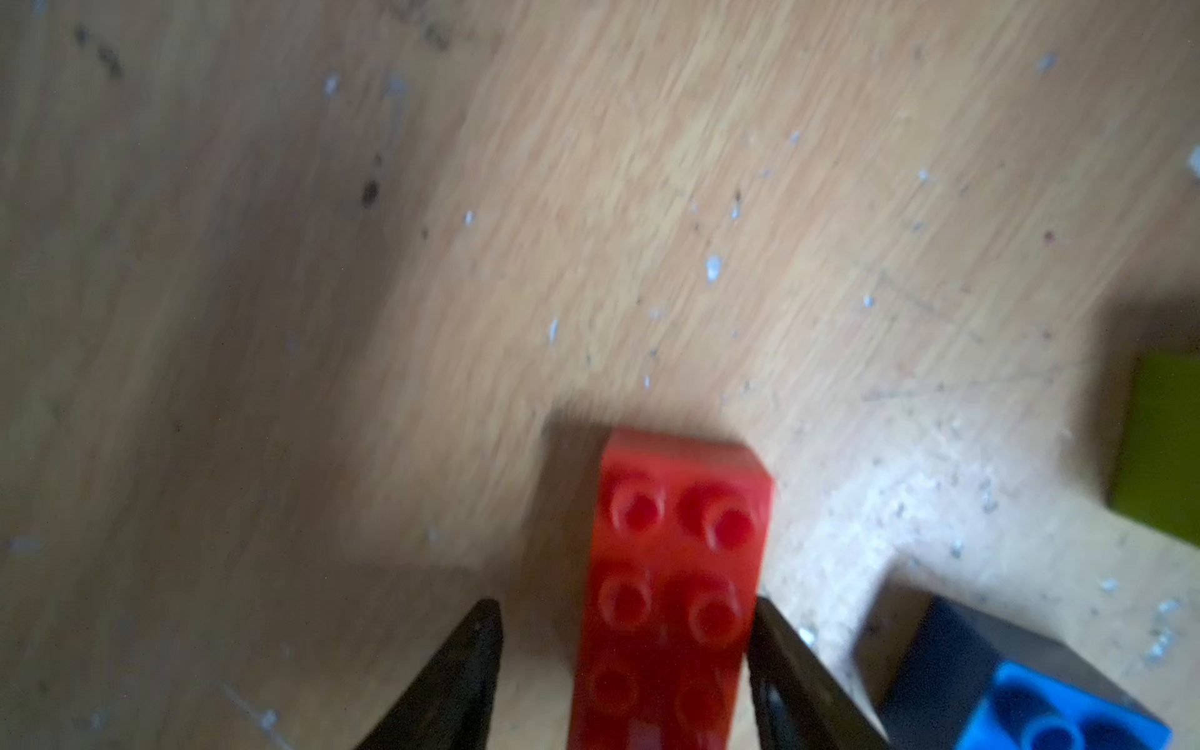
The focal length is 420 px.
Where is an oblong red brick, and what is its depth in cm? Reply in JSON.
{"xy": [669, 584], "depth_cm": 7.9}
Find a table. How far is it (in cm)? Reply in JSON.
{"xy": [324, 260], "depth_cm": 9.3}
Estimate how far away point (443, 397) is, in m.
0.095
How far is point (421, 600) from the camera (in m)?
0.101
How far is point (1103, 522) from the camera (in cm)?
8.8
